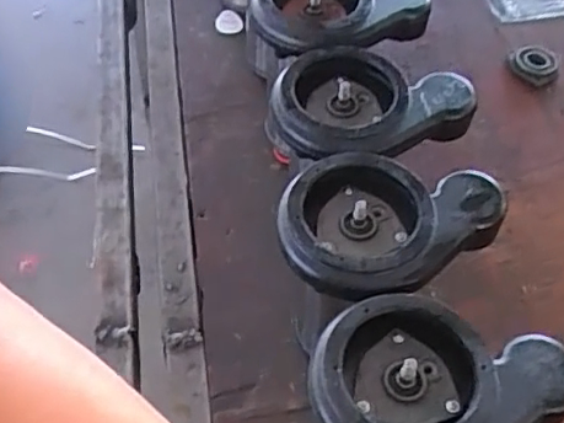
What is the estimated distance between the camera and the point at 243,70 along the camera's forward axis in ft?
2.88

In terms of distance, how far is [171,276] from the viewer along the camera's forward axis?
704mm

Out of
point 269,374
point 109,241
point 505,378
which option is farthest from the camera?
point 109,241

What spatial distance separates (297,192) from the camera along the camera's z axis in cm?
53.1

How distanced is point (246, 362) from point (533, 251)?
0.32 meters

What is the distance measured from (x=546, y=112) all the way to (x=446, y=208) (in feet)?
1.34

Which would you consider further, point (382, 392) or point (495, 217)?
point (495, 217)

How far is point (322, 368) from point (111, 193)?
14.81 inches

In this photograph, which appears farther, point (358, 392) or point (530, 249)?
point (530, 249)

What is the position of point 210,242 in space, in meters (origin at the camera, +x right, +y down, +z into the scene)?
(-0.074, 0.033, 0.736)

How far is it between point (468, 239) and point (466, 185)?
4.5cm

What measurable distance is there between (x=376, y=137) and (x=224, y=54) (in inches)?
15.93

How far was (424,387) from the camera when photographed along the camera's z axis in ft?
1.52

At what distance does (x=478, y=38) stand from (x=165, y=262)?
58.6 centimetres

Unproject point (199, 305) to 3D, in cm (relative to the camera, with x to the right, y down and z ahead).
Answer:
(-8.0, 9.1, 68.8)

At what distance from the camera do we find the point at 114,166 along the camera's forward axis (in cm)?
76.8

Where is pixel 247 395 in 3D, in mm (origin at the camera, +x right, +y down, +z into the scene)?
(-31, 165, 639)

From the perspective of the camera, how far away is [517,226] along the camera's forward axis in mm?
754

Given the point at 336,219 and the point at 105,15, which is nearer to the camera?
the point at 336,219

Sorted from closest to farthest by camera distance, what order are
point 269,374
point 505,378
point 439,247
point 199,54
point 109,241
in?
point 505,378
point 439,247
point 269,374
point 109,241
point 199,54

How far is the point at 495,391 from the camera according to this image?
442 mm

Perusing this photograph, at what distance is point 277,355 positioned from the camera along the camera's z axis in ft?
2.12

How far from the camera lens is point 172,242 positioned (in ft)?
2.40
